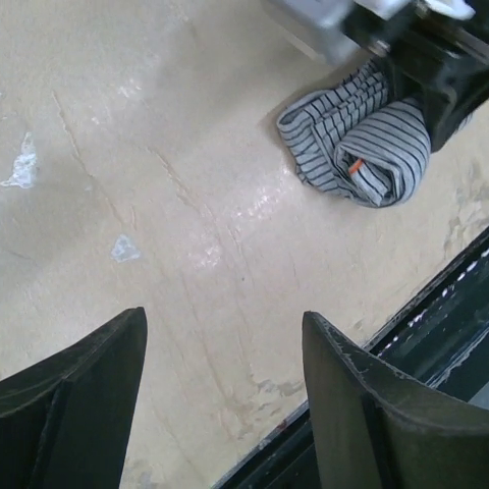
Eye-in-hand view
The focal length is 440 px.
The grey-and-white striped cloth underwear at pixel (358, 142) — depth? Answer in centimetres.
26.8cm

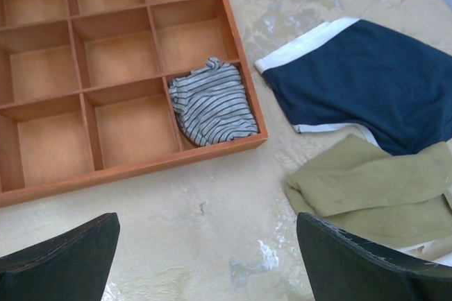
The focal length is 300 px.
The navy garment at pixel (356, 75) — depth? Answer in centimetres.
37.6cm

